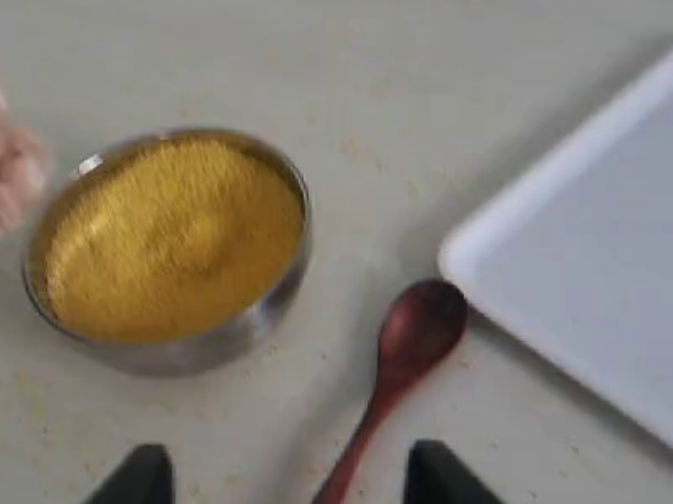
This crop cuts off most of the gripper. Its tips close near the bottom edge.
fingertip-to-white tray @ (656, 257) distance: 35.1 centimeters.
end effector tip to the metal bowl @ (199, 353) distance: 24.7 centimeters.
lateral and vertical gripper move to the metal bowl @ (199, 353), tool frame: 3.7 centimeters to the left, then 8.5 centimeters down.
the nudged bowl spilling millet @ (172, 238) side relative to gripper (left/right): Left.
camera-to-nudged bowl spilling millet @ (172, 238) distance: 41.8 centimeters.
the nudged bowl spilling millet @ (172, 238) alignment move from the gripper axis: 5.6 centimeters to the left, then 5.5 centimeters down.
